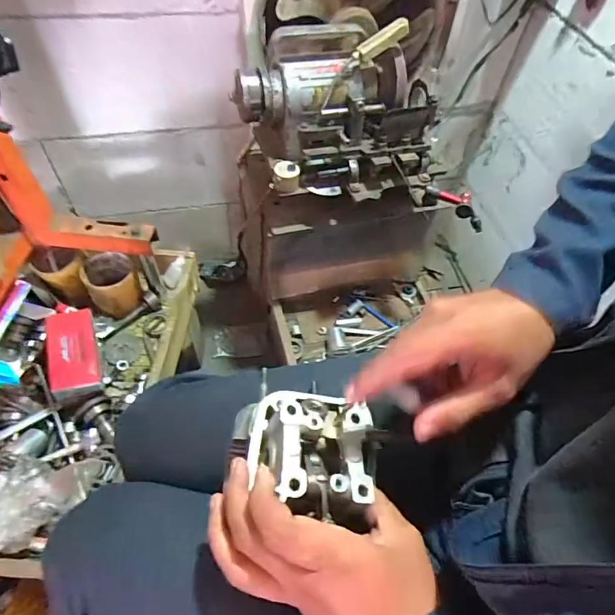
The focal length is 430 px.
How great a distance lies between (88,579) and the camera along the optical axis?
12.58 inches

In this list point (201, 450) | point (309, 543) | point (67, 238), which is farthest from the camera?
point (67, 238)

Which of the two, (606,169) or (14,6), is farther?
(14,6)

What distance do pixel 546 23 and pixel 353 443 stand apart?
36.29 inches

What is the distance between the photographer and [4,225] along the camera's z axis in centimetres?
63.5

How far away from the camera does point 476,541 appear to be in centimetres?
29.3

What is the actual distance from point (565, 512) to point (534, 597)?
7.8 centimetres

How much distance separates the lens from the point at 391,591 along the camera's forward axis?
9.88 inches

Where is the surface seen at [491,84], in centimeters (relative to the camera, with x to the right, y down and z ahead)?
(40.2, -48.8, 95.4)

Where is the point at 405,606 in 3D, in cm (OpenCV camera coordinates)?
(5.7, 17.3, 24.9)

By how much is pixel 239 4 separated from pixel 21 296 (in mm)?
573

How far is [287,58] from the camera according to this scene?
641mm

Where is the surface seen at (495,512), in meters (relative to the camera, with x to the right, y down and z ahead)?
(0.129, 0.141, 0.295)

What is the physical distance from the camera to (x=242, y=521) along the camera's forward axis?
0.862 feet

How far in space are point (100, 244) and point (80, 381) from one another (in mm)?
216

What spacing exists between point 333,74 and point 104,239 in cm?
42.9

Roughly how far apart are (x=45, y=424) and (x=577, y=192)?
72.6cm

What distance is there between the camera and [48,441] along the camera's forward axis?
62.5cm

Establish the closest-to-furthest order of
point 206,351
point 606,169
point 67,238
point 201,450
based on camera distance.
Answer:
point 606,169 < point 201,450 < point 67,238 < point 206,351

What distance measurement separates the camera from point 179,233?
1.088m

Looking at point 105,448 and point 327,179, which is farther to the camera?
point 327,179

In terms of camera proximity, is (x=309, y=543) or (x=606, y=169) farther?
(x=606, y=169)

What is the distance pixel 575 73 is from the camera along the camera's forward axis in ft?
2.637
